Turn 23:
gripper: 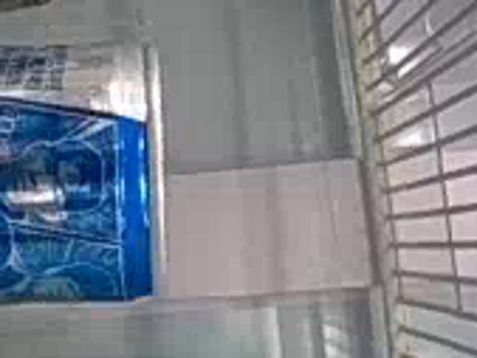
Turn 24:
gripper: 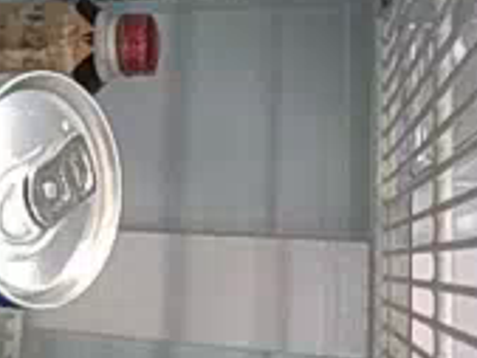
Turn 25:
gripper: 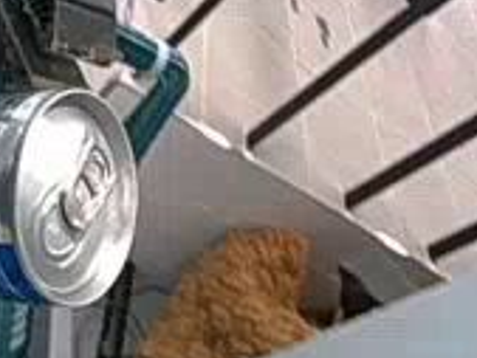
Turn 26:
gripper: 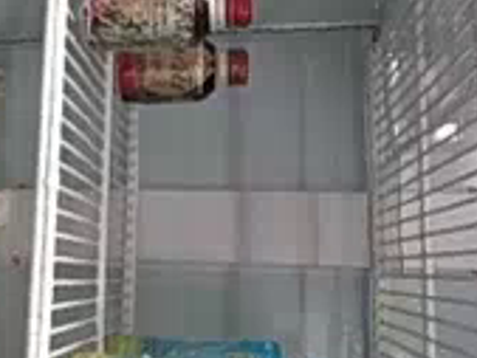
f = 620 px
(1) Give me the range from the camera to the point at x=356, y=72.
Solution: Approximately 0.771 m
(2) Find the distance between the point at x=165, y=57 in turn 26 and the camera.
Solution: Approximately 0.596 m
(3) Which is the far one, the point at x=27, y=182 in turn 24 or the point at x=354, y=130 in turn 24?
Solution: The point at x=354, y=130 in turn 24
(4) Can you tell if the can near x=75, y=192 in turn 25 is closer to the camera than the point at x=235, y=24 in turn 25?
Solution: Yes
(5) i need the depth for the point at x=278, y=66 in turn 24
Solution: Approximately 0.504 m
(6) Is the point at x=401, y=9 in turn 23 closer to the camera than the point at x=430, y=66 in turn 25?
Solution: Yes
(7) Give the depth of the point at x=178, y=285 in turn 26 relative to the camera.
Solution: Approximately 0.740 m
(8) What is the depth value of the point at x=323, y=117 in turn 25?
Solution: Approximately 1.603 m
